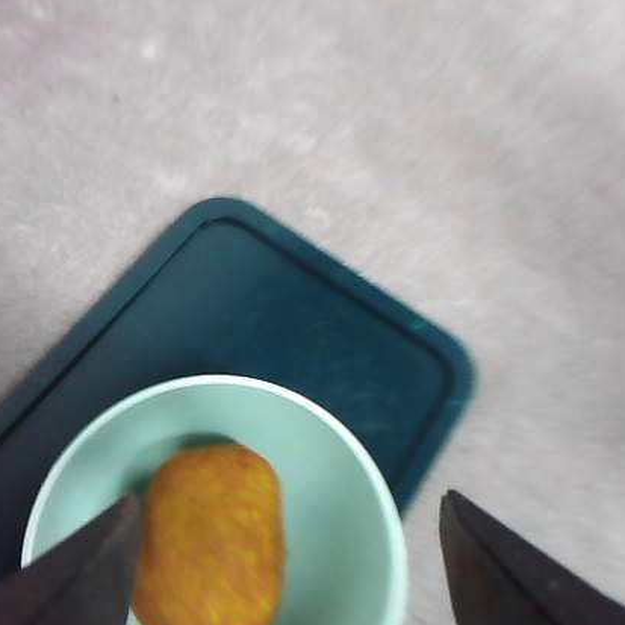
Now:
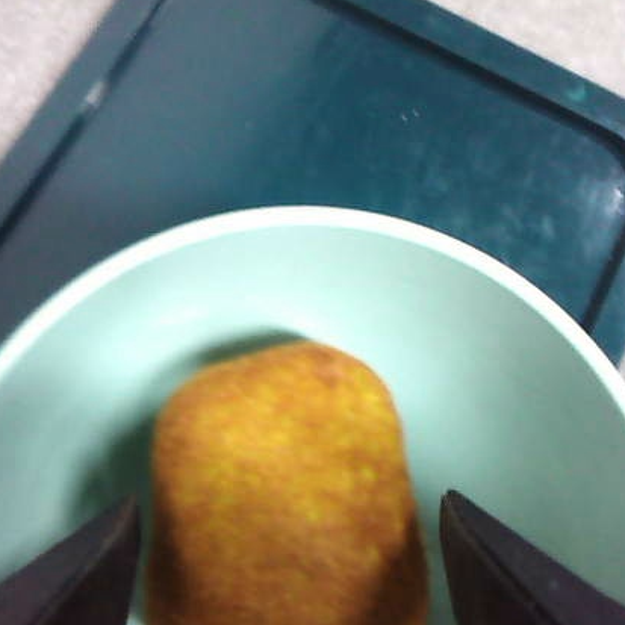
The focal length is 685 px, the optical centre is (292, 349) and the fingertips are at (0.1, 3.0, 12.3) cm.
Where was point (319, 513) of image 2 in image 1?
[227, 529]
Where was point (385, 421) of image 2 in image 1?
[270, 490]
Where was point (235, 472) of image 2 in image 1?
[188, 503]
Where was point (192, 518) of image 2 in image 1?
[163, 525]
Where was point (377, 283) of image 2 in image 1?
[277, 419]
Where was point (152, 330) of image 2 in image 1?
[156, 427]
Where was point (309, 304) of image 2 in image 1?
[241, 426]
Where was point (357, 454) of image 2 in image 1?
[252, 503]
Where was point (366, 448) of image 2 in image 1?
[257, 501]
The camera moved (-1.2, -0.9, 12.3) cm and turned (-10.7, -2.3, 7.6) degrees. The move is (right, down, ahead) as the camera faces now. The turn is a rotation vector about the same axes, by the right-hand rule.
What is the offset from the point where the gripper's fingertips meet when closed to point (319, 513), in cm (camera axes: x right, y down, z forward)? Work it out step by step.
Match in image 1: (227, 529)
Lens distortion: small
Without the rotation = (227, 529) rotated by (10.7, 2.3, -7.6) degrees = (271, 402)
Parallax in y = 402 − 513 = -111 px
Pixels from centre = 402 − 349 = 53 px
Depth = (focal length × move down − pixels from centre × move ahead) ÷ parallax = (685 × (-0.9) − 53 × 12.3) ÷ (-111) = (-616.5 − 651.9) ÷ (-111) = -1268.4 ÷ (-111) = 11.4 cm
Right of the camera = (x − centre x) × depth ÷ focal length = (319 − 292) × 11.4 ÷ 685 = 0.4 cm
Down from the camera = (y − centre y) × depth ÷ focal length = (513 − 349) × 11.4 ÷ 685 = 2.7 cm
From the fingertips = (right, down, depth) − fingertips = (0.4, 2.7, 11.4) − (0.1, 3.0, 12.3) = (0.3, -0.3, -0.9) cm
Between the fingers? yes
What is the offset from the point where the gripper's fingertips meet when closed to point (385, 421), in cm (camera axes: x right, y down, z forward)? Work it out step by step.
Match in image 1: (270, 490)
Lens distortion: small
Without the rotation = (270, 490) rotated by (10.7, 2.3, -7.6) degrees = (308, 360)
Parallax in x = 308 − 385 = -77 px
Pixels from centre = 308 − 292 = 16 px
Depth = (focal length × move right − pixels from centre × move ahead) ÷ parallax = (685 × (-1.2) − 16 × 12.3) ÷ (-77) = (-822 − 196.8) ÷ (-77) = -1018.8 ÷ (-77) = 13.2 cm
Right of the camera = (x − centre x) × depth ÷ focal length = (385 − 292) × 13.2 ÷ 685 = 1.8 cm
Down from the camera = (y − centre y) × depth ÷ focal length = (421 − 349) × 13.2 ÷ 685 = 1.4 cm
From the fingertips = (right, down, depth) − fingertips = (1.8, 1.4, 13.2) − (0.1, 3.0, 12.3) = (1.7, -1.6, 0.9) cm
Between the fingers? maybe
